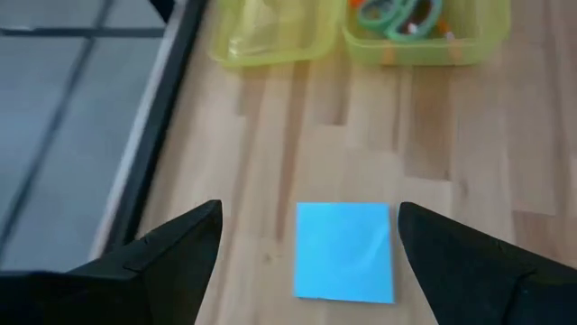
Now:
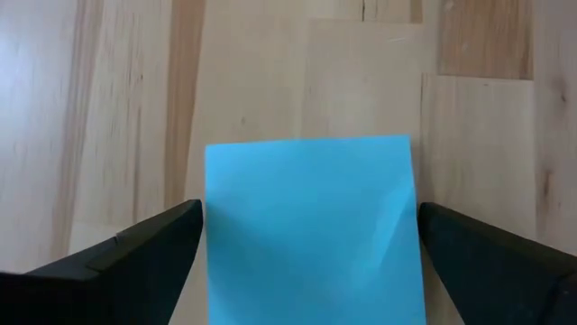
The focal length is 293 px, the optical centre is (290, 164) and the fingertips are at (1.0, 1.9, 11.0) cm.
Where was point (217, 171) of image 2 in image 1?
[302, 215]
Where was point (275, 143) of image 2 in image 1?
[328, 204]
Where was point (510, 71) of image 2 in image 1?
[440, 176]
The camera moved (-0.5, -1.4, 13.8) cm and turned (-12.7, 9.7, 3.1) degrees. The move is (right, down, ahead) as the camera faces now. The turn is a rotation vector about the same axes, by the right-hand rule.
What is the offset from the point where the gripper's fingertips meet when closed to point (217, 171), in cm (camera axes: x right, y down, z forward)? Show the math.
Match in image 1: (302, 215)
Lens distortion: small
Without the rotation = (302, 215) rotated by (12.7, -9.7, -3.1) degrees = (253, 150)
Parallax in x = 253 - 217 = 36 px
Pixels from centre = 253 - 290 = -37 px
Depth = (focal length * move right - pixels from centre * move ahead) / parallax = (293 * (-0.5) - (-37) * 13.8) / 36 = (-146.5 - (-510.6)) / 36 = 364.1 / 36 = 10.1 cm
Right of the camera = (x - centre x) * depth / focal length = (217 - 290) * 10.1 / 293 = -2.5 cm
Down from the camera = (y - centre y) * depth / focal length = (171 - 164) * 10.1 / 293 = 0.2 cm
From the fingertips = (right, down, depth) - fingertips = (-2.5, 0.2, 10.1) - (1.0, 1.9, 11.0) = (-3.5, -1.7, -0.9) cm
Between the fingers? no
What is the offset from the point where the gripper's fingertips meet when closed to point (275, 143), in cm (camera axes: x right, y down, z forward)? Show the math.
Match in image 1: (328, 204)
Lens distortion: small
Without the rotation = (328, 204) rotated by (12.7, -9.7, -3.1) degrees = (278, 138)
Parallax in y = 138 - 143 = -5 px, too small to triangulate
Depth by eye: about 10.2 cm
Right of the camera = (x - centre x) * depth / focal length = (275 - 290) * 10.2 / 293 = -0.5 cm
Down from the camera = (y - centre y) * depth / focal length = (143 - 164) * 10.2 / 293 = -0.7 cm
From the fingertips = (right, down, depth) - fingertips = (-0.5, -0.7, 10.2) - (1.0, 1.9, 11.0) = (-1.5, -2.6, -0.8) cm
Between the fingers? no
